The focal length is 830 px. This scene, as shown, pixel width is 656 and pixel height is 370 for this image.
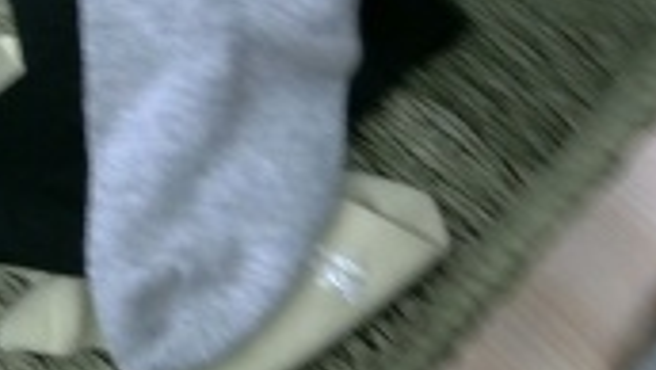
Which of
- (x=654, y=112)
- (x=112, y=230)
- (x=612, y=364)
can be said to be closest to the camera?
(x=654, y=112)

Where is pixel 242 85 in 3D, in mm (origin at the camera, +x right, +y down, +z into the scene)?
(-23, -26, 218)

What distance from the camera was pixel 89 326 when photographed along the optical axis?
242 mm

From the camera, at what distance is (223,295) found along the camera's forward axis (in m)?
0.222

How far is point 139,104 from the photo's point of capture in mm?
216

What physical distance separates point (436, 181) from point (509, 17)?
0.054 m

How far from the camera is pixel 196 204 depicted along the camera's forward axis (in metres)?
0.219

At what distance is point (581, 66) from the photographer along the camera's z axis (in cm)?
24.7

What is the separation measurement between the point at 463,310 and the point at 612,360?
130 mm

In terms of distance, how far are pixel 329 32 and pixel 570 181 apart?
0.095m

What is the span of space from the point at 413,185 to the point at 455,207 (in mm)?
14

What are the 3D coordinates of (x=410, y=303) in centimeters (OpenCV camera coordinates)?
(2.3, 3.4, 23.8)

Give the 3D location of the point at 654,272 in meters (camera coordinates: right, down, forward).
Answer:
(0.094, 0.025, 0.246)

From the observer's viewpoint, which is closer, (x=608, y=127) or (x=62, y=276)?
(x=608, y=127)

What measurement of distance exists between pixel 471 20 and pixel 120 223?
121 millimetres

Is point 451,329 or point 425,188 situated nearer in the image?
point 451,329

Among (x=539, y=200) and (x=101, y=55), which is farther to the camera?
(x=101, y=55)

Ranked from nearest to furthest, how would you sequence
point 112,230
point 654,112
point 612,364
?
1. point 654,112
2. point 112,230
3. point 612,364

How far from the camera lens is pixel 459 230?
247 millimetres

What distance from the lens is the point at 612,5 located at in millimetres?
215

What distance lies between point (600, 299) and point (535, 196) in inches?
4.86

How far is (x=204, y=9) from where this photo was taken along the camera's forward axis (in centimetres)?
21.2

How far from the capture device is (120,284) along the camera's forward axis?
212 millimetres
